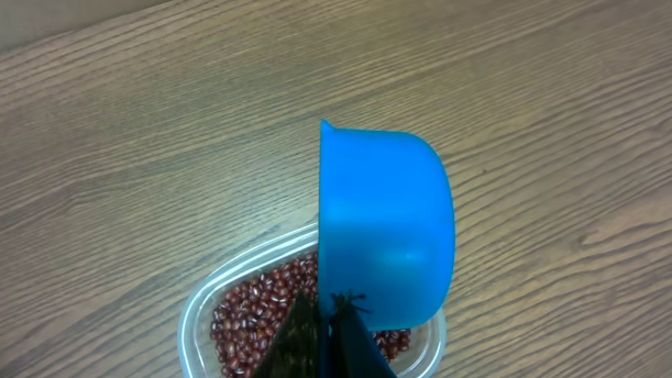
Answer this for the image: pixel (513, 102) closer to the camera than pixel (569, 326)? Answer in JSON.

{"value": false}

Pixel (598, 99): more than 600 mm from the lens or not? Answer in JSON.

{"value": false}

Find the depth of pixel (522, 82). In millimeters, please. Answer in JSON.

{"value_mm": 357}

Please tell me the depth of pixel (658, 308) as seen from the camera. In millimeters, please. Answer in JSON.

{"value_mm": 310}

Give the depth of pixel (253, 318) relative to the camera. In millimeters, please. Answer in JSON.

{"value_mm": 241}

